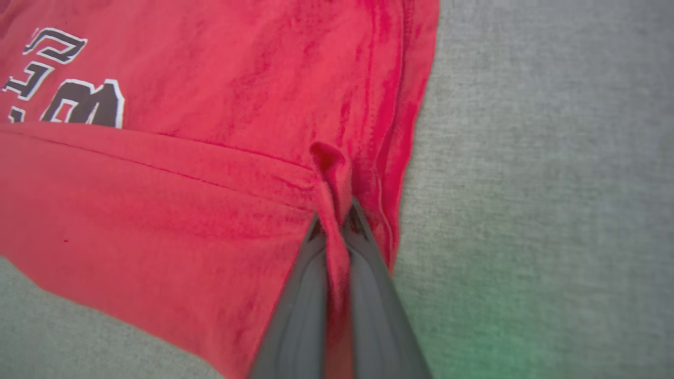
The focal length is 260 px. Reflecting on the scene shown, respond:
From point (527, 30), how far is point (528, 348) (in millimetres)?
114

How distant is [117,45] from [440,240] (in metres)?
0.198

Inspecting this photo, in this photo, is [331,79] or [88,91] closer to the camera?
[331,79]

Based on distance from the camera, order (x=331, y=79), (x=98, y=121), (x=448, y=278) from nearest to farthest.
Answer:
(x=448, y=278)
(x=331, y=79)
(x=98, y=121)

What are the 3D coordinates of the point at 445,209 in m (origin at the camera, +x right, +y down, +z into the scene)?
(0.037, 0.008, 0.087)

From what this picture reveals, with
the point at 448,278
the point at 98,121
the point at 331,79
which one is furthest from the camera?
the point at 98,121

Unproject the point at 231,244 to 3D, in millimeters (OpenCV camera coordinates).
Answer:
(-40, 22, 97)

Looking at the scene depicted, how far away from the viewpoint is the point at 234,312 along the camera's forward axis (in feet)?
0.293

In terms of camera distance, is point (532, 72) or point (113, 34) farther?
point (113, 34)

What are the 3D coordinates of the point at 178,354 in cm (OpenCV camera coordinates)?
(-6.2, 6.7, 9.7)

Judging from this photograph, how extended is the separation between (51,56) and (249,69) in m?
0.169

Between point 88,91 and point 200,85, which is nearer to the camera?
point 200,85

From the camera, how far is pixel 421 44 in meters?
0.103

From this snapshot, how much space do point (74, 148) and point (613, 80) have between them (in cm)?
22.9

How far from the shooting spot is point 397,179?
91mm

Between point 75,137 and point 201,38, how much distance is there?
0.080 metres

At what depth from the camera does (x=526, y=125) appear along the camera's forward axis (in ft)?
0.289

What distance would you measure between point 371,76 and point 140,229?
0.113 meters

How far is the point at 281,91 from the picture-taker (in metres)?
0.109

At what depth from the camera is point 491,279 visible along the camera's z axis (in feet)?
0.262

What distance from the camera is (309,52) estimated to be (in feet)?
0.360

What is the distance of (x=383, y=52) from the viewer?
0.101m

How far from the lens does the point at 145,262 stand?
0.102 m
